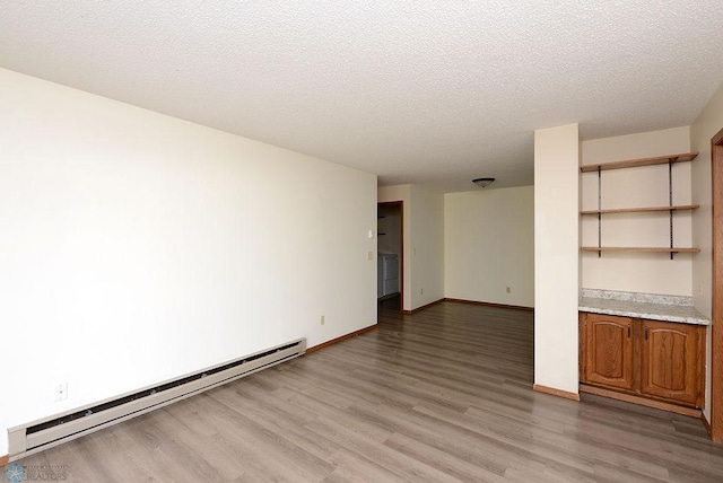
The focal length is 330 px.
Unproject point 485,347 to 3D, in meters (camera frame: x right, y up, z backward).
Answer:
(1.56, -1.33, -4.20)

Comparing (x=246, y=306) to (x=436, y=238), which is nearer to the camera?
(x=246, y=306)

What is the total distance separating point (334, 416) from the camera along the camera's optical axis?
2.58 meters

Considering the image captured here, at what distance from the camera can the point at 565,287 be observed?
290 cm

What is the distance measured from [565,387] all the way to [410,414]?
1.42 m

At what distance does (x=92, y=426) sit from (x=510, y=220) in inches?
254

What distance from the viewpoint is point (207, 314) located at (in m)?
3.02

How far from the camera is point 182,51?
5.81 ft

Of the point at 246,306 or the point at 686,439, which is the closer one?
the point at 686,439

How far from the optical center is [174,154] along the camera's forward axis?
9.11ft

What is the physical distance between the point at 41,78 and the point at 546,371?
4.37m

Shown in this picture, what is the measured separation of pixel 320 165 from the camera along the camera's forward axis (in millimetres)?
4172

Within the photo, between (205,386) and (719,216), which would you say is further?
(205,386)

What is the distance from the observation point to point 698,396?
2.53 meters

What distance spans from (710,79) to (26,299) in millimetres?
4467

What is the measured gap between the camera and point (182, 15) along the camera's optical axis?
1.48 metres

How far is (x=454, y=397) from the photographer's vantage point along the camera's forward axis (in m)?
2.88

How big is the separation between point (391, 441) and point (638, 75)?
9.15ft

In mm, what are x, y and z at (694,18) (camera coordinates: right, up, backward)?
(1490, 999, -1495)

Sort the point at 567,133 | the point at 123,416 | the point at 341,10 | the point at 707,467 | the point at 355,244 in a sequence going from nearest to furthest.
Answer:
the point at 341,10
the point at 707,467
the point at 123,416
the point at 567,133
the point at 355,244

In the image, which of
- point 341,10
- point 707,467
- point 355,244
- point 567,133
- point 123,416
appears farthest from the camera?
point 355,244

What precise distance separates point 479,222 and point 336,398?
4.94 meters

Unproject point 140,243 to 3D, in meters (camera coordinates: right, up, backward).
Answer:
(-1.70, -0.01, -2.57)
